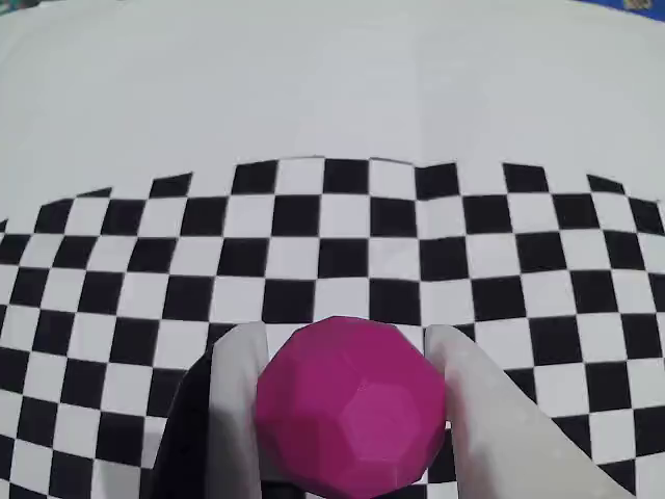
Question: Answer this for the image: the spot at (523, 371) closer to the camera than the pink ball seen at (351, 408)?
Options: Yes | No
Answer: No

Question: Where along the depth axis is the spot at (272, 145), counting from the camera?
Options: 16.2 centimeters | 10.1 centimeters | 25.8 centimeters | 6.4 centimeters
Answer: 25.8 centimeters

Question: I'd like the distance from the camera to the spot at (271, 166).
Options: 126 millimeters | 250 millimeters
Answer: 250 millimeters

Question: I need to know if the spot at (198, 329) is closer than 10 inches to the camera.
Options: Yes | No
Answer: Yes

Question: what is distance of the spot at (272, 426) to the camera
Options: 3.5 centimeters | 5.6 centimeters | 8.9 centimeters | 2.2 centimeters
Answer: 8.9 centimeters

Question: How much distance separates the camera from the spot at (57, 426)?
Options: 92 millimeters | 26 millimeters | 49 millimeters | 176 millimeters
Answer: 176 millimeters

